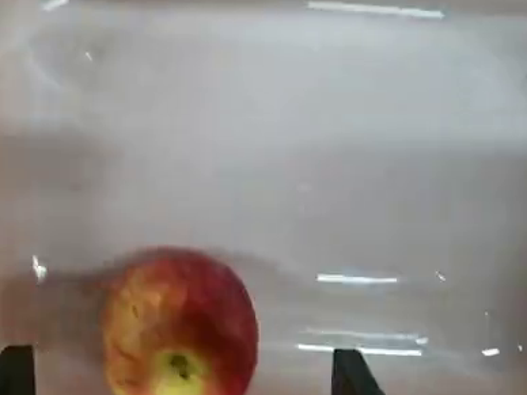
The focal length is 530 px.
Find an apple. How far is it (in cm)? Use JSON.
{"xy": [179, 321], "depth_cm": 20.4}
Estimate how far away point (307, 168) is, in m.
0.252
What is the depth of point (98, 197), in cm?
25.4
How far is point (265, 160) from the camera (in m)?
0.251
